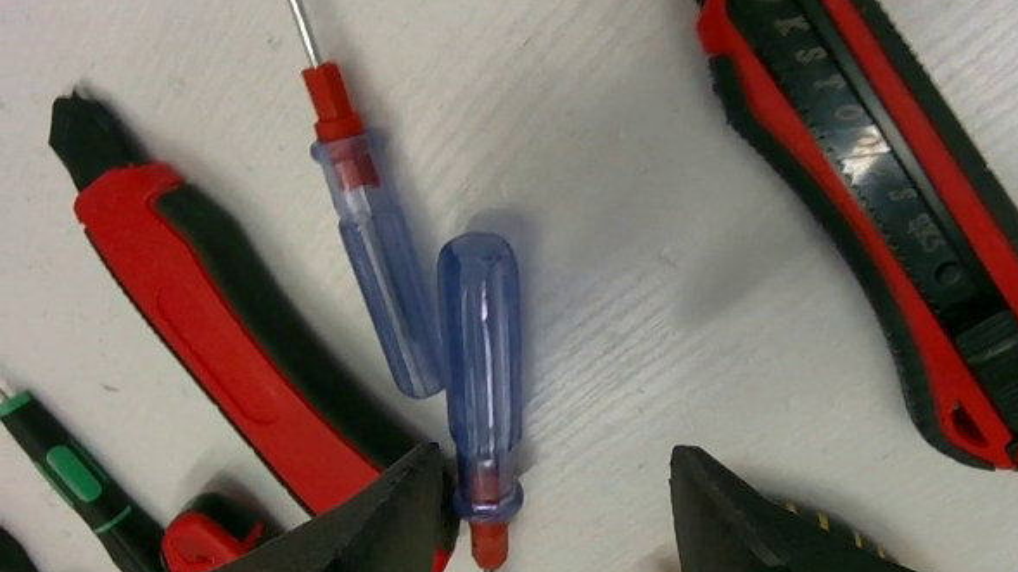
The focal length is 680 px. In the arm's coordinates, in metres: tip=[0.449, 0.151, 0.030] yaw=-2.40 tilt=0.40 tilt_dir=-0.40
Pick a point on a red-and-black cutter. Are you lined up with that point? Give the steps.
Red-and-black cutter: at (820, 83)
Spot straight below the gripper: (579, 377)
Error right in the picture ≈ 0.048 m
Error up in the picture ≈ 0.077 m
Picture right, in the arm's axes = (cos(yaw), sin(yaw)) = (cos(-2.40), sin(-2.40)) = (-0.737, -0.675)
Picture up, in the arm's axes = (-sin(yaw), cos(yaw)) = (0.675, -0.737)
Move = error right · picture right + error up · picture up = 0.048 · (-0.737, -0.675) + 0.077 · (0.675, -0.737) = (0.017, -0.089) m
Goal = tip + move = (0.449, 0.151) + (0.017, -0.089) = (0.466, 0.062) m
Distance to move = √(0.017² + (-0.089)²) = 0.091 m
Lined up (within 0.02 m)? 0.091 ≥ 0.02, so no
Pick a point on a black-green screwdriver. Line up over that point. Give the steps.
Black-green screwdriver: at (128, 533)
Spot straight below the gripper: (579, 377)
Error right in the picture ≈ -0.153 m
Error up in the picture ≈ -0.068 m
Picture right, in the arm's axes = (cos(yaw), sin(yaw)) = (cos(-2.40), sin(-2.40)) = (-0.737, -0.675)
Picture up, in the arm's axes = (-sin(yaw), cos(yaw)) = (0.675, -0.737)
Move = error right · picture right + error up · picture up = -0.153 · (-0.737, -0.675) + (-0.068) · (0.675, -0.737) = (0.067, 0.153) m
Goal = tip + move = (0.449, 0.151) + (0.067, 0.153) = (0.516, 0.304) m
Distance to move = √(0.067² + 0.153²) = 0.167 m
Lined up before the move (within 0.02 m)? 0.167 ≥ 0.02, so no
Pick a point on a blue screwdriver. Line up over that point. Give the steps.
Blue screwdriver: at (477, 268)
Spot straight below the gripper: (579, 377)
Error right in the picture ≈ -0.021 m
Error up in the picture ≈ 0.036 m
Picture right, in the arm's axes = (cos(yaw), sin(yaw)) = (cos(-2.40), sin(-2.40)) = (-0.737, -0.675)
Picture up, in the arm's axes = (-sin(yaw), cos(yaw)) = (0.675, -0.737)
Move = error right · picture right + error up · picture up = -0.021 · (-0.737, -0.675) + 0.036 · (0.675, -0.737) = (0.040, -0.012) m
Goal = tip + move = (0.449, 0.151) + (0.040, -0.012) = (0.489, 0.139) m
Distance to move = √(0.040² + (-0.012)²) = 0.042 m
Lined up before the move (within 0.02 m)? 0.042 ≥ 0.02, so no
